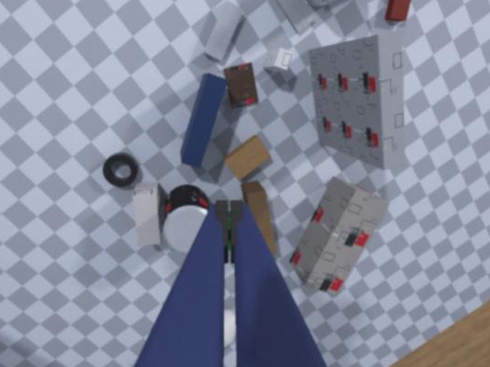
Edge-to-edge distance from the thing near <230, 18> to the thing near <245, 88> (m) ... 0.011 m
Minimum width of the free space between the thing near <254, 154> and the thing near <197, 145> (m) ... 0.042 m
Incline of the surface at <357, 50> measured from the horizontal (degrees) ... 90 deg
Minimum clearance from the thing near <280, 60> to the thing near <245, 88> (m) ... 0.017 m
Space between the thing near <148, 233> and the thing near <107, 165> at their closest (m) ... 0.007 m
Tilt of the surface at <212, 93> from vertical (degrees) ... 90 deg
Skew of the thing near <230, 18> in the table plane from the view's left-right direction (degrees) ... 63 deg
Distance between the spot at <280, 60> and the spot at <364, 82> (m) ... 0.124 m
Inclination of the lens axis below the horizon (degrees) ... 70 deg
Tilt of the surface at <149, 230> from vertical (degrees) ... 90 deg
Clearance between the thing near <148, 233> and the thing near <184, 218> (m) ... 0.008 m
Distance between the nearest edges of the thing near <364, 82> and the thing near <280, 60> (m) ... 0.046 m
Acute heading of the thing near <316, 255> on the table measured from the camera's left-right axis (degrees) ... 66 deg
